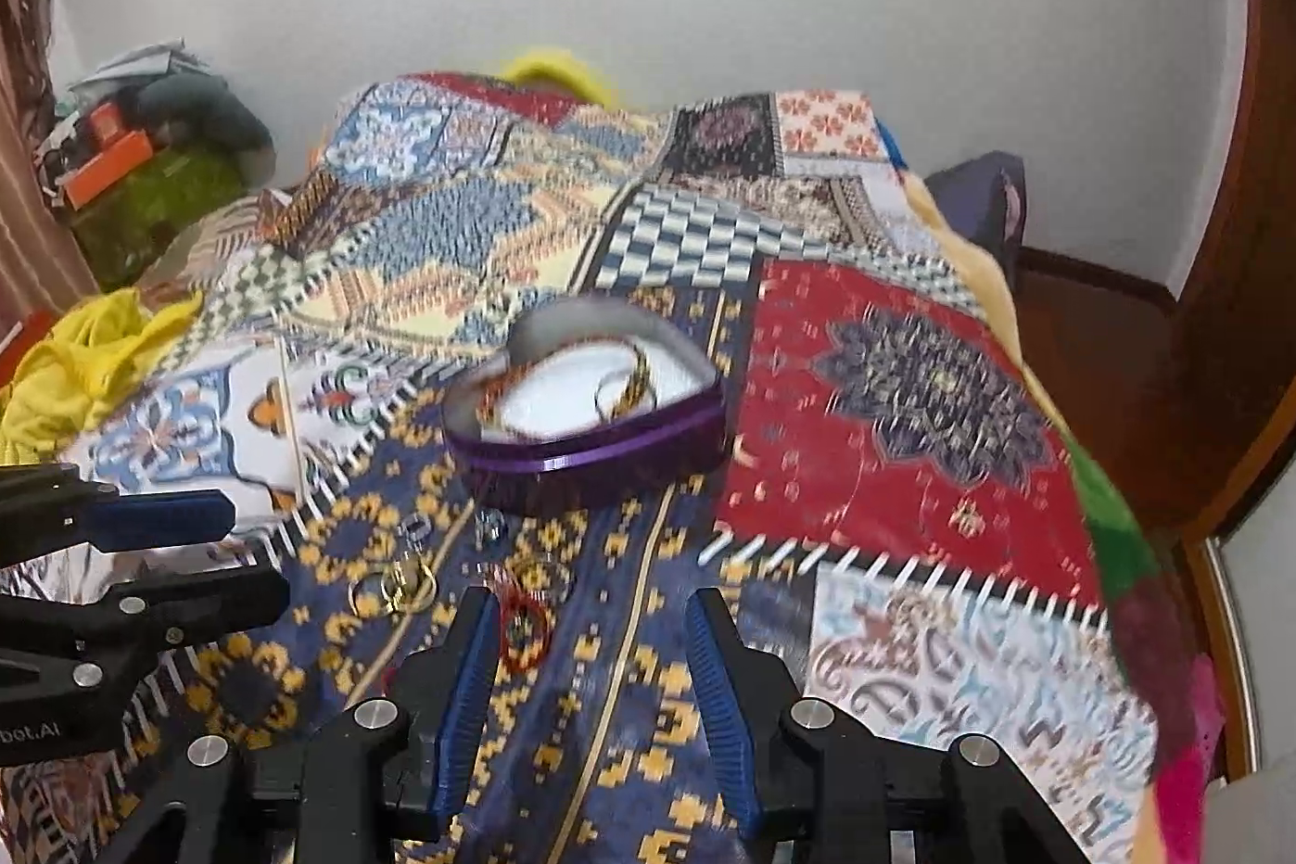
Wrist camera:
depth at the bedspread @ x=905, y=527:
17 centimeters.
width (the round purple-rimmed jewelry box):
10 centimeters.
camera-to-round purple-rimmed jewelry box distance:
19 centimeters.
